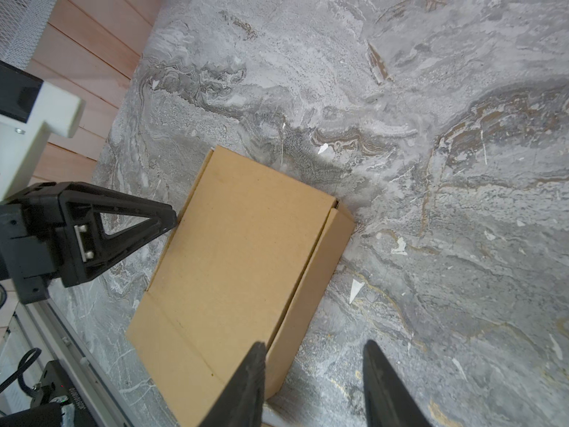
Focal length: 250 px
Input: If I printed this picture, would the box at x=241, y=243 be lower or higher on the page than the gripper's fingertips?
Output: The box at x=241, y=243 is higher in the picture.
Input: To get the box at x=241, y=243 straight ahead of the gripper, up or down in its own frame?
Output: It's down.
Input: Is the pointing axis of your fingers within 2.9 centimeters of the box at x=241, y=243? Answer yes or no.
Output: no
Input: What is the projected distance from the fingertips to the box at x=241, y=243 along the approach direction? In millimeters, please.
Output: 109 millimeters along the approach axis.
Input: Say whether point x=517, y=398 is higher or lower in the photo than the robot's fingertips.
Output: Point x=517, y=398 is lower in the photo.
